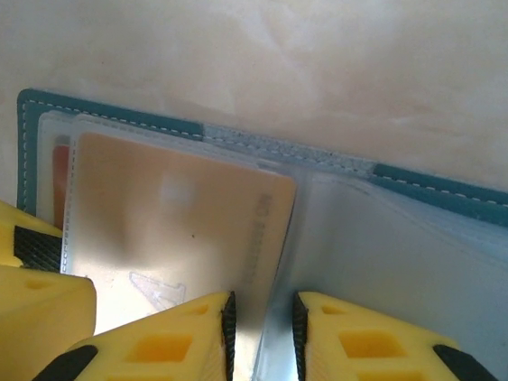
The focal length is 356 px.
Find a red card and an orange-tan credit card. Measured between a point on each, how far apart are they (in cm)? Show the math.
Red card: pixel (59, 179), depth: about 10.1 cm
Orange-tan credit card: pixel (174, 215), depth: about 9.1 cm
Offset across the image: about 3.7 cm
Depth offset = 10.1 - 9.1 = 1.0 cm
Total distance = sqrt(offset across the image^2 + depth offset^2) = sqrt(3.7^2 + 1.0^2) = 3.8 cm
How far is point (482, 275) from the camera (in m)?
0.08
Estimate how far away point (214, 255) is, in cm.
9.1
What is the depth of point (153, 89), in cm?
9.3
